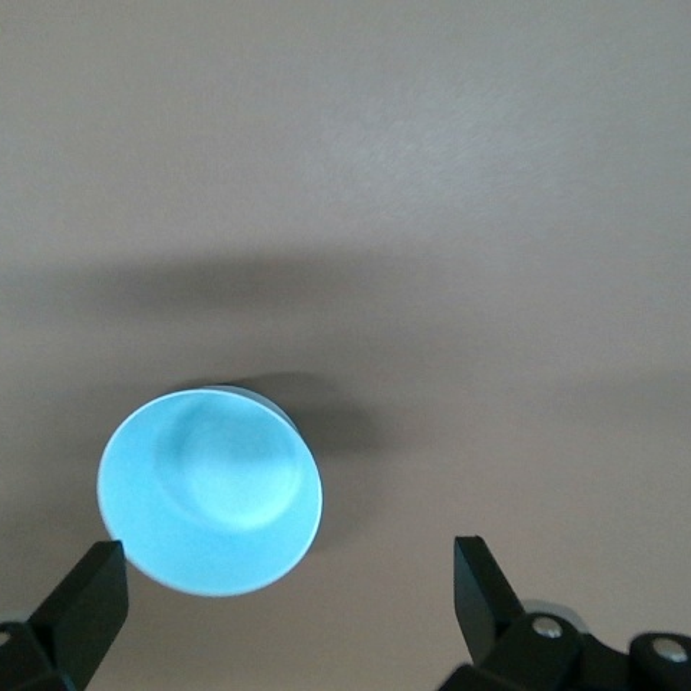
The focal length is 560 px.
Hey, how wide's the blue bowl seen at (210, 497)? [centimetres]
12.0 cm.
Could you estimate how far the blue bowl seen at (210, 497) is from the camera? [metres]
0.350 m.
